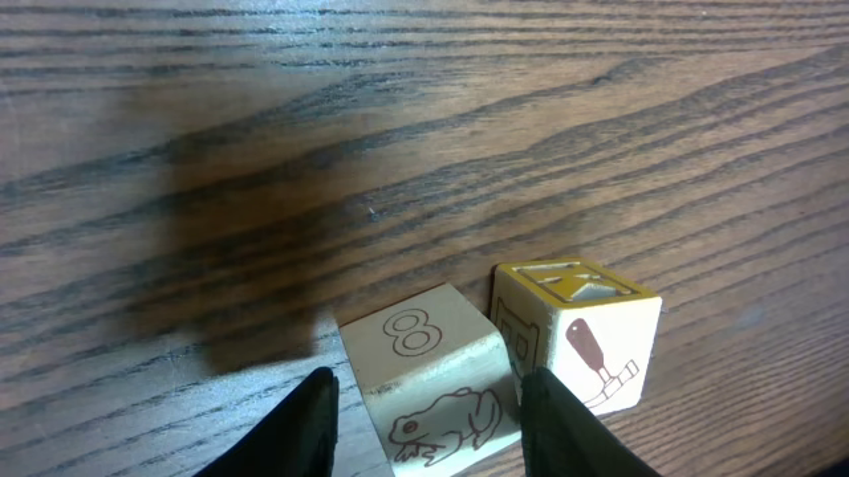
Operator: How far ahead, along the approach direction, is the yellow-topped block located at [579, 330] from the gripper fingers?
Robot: 0.005 meters
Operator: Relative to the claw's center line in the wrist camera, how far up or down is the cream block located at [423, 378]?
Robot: 0.009 meters up
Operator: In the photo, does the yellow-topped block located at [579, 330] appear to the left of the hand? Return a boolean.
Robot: False
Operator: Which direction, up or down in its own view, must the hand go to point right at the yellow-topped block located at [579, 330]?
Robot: Up
